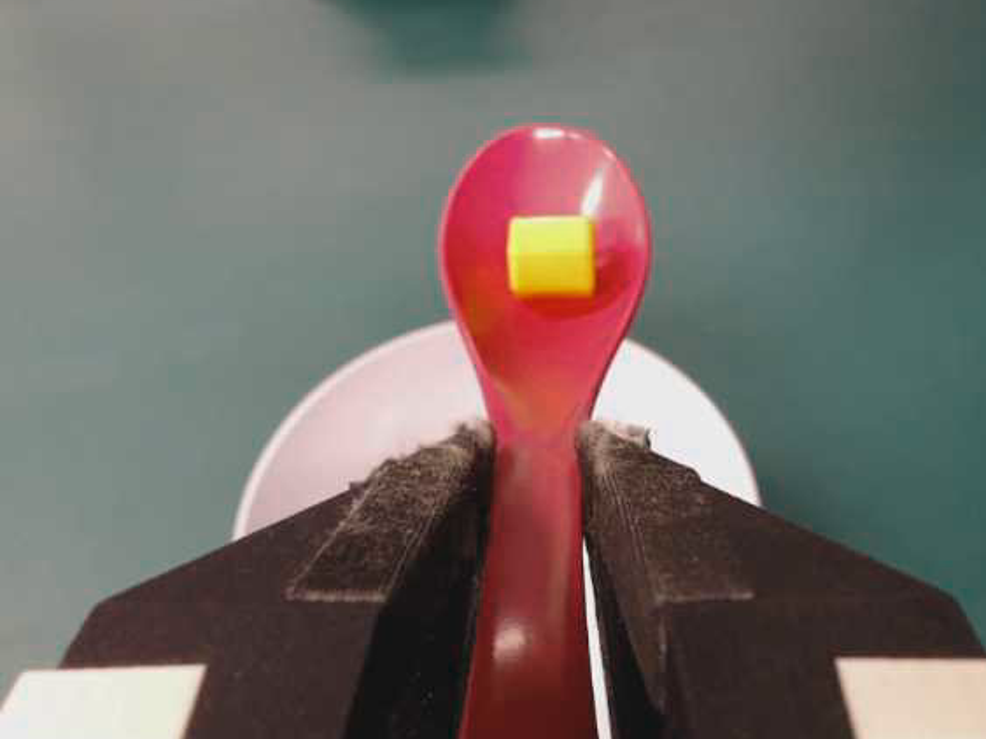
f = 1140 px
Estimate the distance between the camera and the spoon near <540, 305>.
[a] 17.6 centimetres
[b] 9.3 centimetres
a
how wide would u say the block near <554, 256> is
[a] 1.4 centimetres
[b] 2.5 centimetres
a
